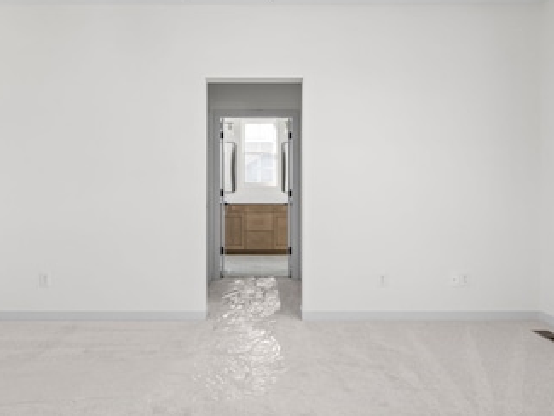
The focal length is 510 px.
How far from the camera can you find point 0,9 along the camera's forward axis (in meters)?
4.19

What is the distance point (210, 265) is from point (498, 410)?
411 cm

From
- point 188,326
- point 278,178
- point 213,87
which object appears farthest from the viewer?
point 278,178

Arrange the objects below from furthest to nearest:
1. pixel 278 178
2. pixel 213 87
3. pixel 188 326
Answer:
pixel 278 178
pixel 213 87
pixel 188 326

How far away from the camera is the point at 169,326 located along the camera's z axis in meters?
4.18

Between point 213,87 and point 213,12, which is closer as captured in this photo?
point 213,12

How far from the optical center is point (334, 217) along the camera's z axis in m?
4.44

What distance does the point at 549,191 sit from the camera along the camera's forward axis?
173 inches

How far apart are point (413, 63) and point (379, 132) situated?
653 mm

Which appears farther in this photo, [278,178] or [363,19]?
[278,178]

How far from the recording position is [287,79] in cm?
444

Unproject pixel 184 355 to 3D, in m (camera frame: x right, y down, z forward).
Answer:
(-0.63, 0.99, 3.46)

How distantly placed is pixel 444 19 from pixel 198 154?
2398 mm

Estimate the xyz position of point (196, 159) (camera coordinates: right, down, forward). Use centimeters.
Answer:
(-70, -42, 433)

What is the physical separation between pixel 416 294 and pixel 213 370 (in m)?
2.08

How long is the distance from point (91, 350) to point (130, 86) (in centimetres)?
217

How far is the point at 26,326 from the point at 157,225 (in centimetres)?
133

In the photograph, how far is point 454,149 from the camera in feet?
14.6

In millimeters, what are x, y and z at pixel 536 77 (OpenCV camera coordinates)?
(2213, -1129, 4479)

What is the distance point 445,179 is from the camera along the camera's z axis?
14.7 feet

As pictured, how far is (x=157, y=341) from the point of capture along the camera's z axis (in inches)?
148

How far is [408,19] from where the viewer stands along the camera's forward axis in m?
4.39

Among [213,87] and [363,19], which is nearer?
[363,19]
